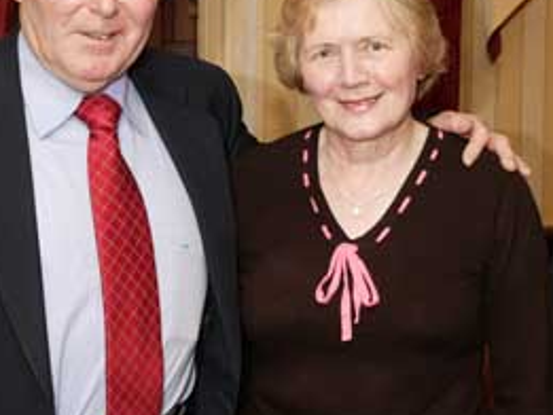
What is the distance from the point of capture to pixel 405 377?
6.34ft

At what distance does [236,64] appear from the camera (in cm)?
371

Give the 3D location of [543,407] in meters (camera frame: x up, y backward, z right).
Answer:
(-0.33, -1.95, 0.44)

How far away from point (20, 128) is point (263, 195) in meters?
0.43

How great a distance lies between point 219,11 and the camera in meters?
3.70

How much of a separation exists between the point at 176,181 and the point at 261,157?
0.18 meters

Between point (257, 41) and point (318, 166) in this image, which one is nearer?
point (318, 166)

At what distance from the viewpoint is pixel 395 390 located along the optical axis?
1.93 m

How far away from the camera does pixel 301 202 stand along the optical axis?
2056 mm

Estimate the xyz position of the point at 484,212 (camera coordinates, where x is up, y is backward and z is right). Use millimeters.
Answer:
(-9, -1971, 340)

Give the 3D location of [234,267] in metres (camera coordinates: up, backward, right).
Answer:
(-0.10, -2.05, -0.07)

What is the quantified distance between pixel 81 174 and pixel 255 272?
335mm

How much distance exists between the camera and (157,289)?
6.39ft

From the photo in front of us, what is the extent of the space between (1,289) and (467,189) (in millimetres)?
749

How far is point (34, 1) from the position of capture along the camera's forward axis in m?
1.94

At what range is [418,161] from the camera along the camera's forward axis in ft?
6.70

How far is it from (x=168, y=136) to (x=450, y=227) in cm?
51

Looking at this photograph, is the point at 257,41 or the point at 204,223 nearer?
the point at 204,223

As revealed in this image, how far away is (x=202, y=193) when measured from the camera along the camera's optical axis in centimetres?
206

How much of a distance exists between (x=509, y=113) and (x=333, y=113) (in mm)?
2394

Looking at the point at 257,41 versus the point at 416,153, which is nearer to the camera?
the point at 416,153
